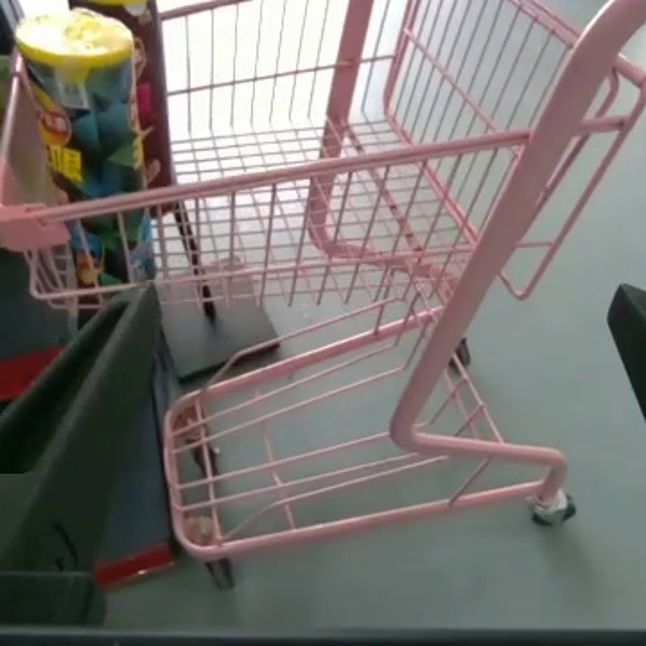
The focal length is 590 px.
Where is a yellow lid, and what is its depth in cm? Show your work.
Location: (78, 36)
Edge pixels: (15, 37), (131, 37)
Size in the image = 131 − 15 = 116 px
True size ≈ 6.5 cm
Distance from the camera = focal length × true size ÷ size in the image = 590 × 6.5 ÷ 116 = 33.1 cm
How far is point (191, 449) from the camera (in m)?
1.010
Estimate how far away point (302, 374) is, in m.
1.190
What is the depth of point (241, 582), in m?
0.941
